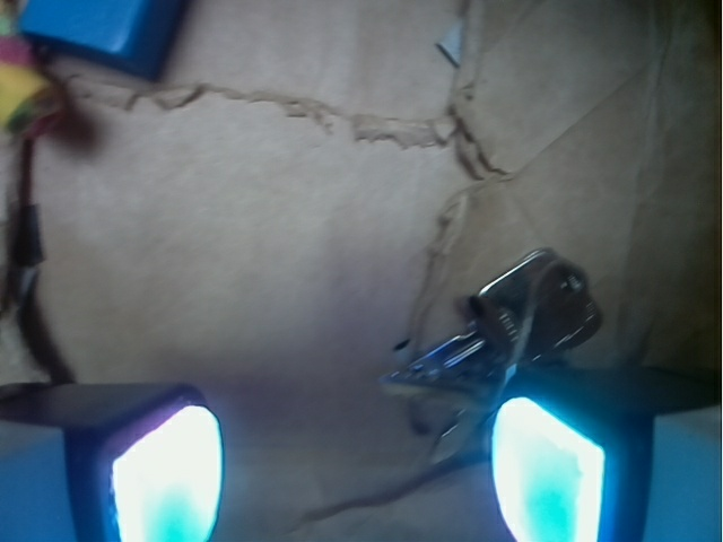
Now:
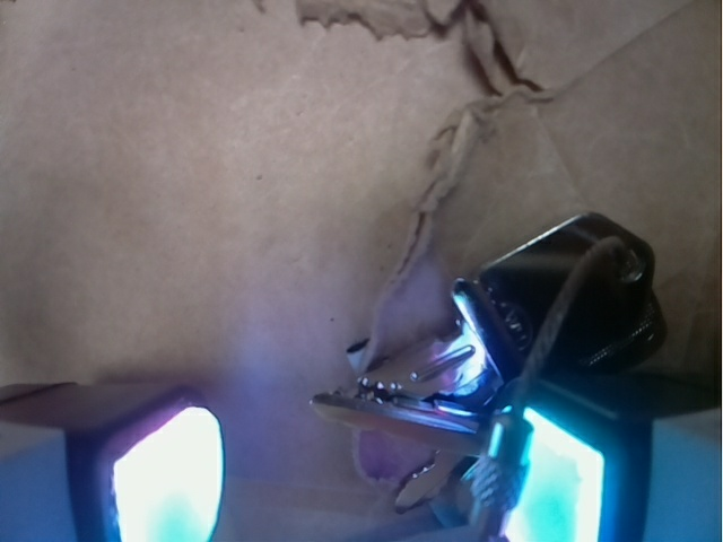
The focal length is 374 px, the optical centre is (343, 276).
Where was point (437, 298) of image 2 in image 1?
[452, 308]
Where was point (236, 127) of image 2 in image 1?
[315, 208]
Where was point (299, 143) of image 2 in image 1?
[357, 216]
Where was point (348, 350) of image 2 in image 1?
[394, 349]
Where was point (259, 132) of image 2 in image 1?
[330, 211]
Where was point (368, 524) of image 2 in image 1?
[417, 471]
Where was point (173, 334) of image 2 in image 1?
[275, 349]
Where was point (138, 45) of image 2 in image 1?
[245, 157]
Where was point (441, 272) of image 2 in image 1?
[453, 291]
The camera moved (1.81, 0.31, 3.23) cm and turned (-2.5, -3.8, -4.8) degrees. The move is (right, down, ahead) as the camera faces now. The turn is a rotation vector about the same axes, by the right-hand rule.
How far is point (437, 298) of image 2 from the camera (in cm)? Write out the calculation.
In image 1: (452, 308)
Lens distortion: small
Without the rotation = (452, 308) rotated by (2.5, 3.8, 4.8) degrees = (477, 302)
Parallax in x = 477 - 437 = 40 px
Pixels from centre = 477 - 343 = 134 px
Depth = (focal length * move right - pixels from centre * move ahead) / parallax = (374 * 1.81 - 134 * 3.23) / 40 = (676.94 - 432.82) / 40 = 244.12 / 40 = 6.1 cm
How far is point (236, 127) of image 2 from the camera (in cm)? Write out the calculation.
In image 1: (315, 208)
Lens distortion: small
Without the rotation = (315, 208) rotated by (2.5, 3.8, 4.8) degrees = (346, 190)
Parallax in x = 346 - 236 = 110 px
Pixels from centre = 346 - 343 = 3 px
Depth = (focal length * move right - pixels from centre * move ahead) / parallax = (374 * 1.81 - 3 * 3.23) / 110 = (676.94 - 9.69) / 110 = 667.25 / 110 = 6.1 cm
